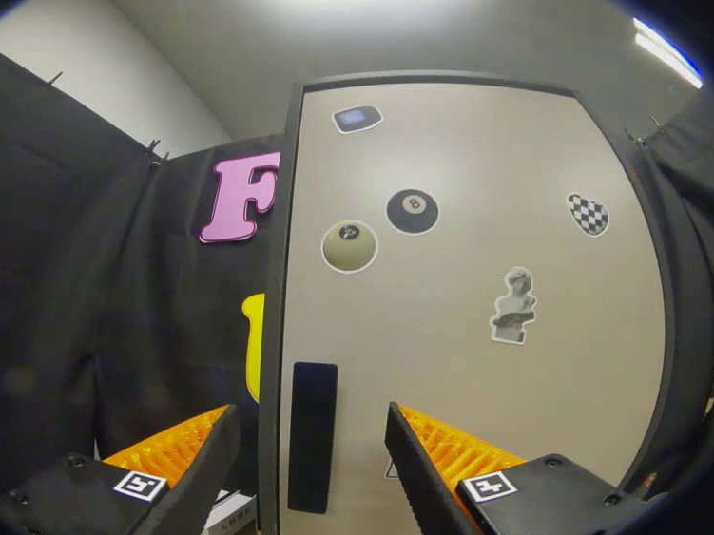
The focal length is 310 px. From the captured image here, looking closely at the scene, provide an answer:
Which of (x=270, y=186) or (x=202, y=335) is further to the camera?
(x=270, y=186)

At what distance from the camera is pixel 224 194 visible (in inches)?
31.71

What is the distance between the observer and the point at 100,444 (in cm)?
50.8

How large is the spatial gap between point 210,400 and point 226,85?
2.127 m

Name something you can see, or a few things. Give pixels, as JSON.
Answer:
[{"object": "shoe cabinet door", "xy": [466, 330]}, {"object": "checkered heart", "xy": [588, 214]}, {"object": "eight ball", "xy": [413, 212]}, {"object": "dark vertical handle", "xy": [312, 436]}, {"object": "pale ball", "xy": [350, 246]}]

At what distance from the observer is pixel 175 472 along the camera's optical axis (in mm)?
65

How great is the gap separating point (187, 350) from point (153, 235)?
1.440ft

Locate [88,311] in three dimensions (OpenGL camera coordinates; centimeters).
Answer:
(-74.6, -12.9, -62.7)

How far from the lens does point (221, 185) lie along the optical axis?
82.1 cm

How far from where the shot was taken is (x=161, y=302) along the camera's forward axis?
2.305 feet

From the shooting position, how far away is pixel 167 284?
2.371 ft

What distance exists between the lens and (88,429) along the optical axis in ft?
1.605

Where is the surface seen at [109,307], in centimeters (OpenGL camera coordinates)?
(-72.2, -12.5, -70.0)

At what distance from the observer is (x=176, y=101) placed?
1455 mm

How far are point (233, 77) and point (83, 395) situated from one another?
6.955ft

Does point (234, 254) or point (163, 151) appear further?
point (163, 151)

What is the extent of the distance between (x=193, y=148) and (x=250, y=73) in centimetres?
68.8

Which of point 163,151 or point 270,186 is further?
point 163,151
